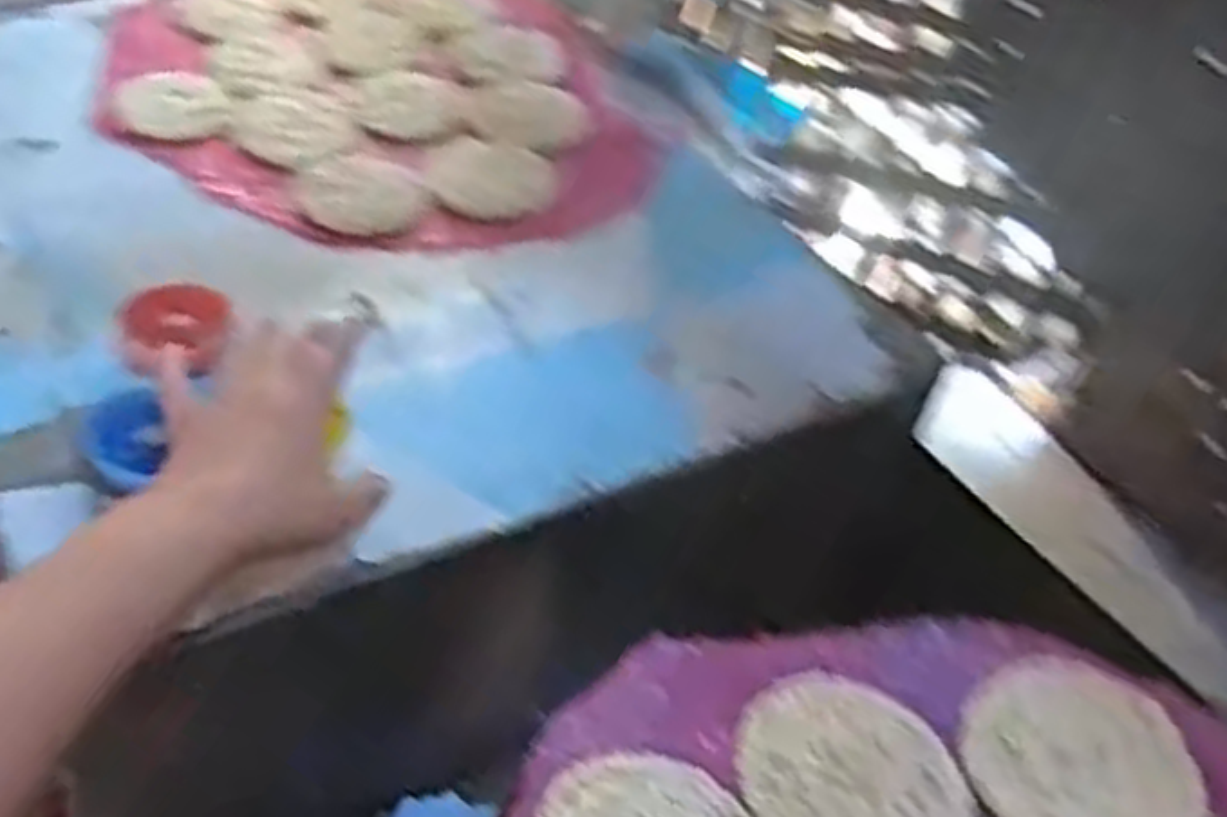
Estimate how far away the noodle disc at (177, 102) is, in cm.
84.5
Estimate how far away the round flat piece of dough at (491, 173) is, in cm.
82.1
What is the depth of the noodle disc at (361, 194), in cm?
78.9
